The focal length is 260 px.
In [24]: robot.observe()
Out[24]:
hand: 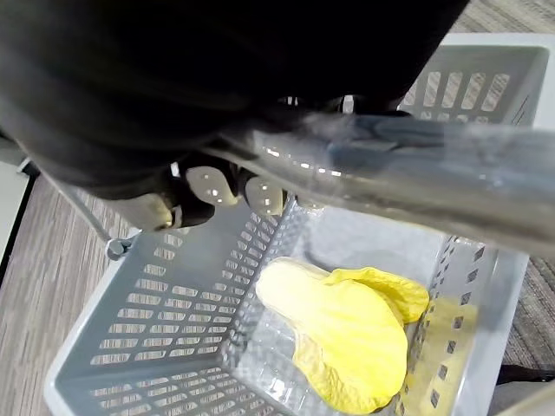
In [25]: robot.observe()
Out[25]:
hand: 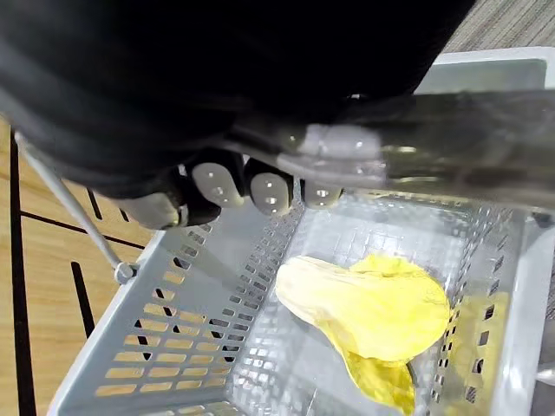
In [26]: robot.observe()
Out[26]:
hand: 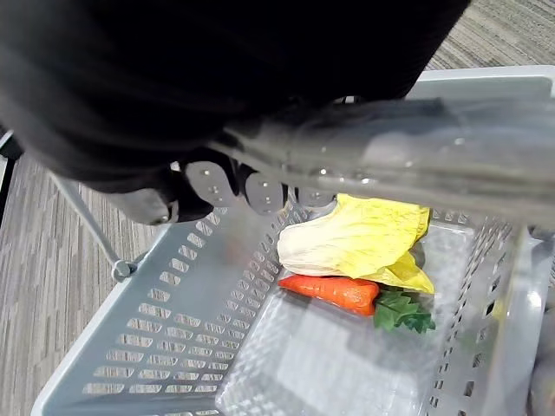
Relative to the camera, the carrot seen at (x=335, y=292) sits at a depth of 29.9 cm.
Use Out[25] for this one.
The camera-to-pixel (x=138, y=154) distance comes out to 6.2 cm.
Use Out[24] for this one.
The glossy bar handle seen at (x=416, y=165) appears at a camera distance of 5.0 cm.
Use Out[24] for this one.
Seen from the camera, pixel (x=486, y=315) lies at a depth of 10.2 cm.
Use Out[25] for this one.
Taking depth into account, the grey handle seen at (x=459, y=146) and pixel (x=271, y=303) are 33.5 cm apart.
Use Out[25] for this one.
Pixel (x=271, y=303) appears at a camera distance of 35.4 cm.
